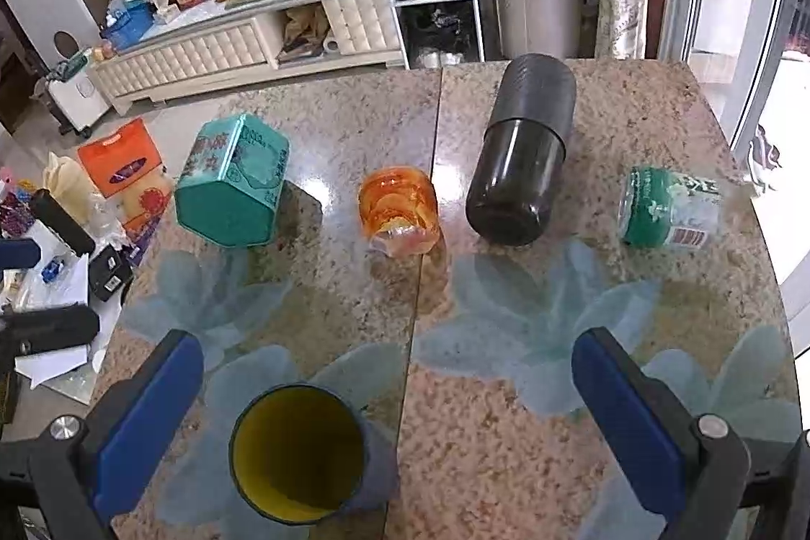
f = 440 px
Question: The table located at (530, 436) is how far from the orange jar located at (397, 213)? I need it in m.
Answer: around 0.195 m

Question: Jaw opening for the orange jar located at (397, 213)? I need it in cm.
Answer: around 6.4 cm

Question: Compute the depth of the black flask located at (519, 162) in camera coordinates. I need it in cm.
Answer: around 33.5 cm

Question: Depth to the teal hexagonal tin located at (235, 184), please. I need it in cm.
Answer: around 36.2 cm

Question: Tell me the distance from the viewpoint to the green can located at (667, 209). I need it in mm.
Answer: around 285 mm

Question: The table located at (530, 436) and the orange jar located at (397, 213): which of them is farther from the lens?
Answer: the orange jar

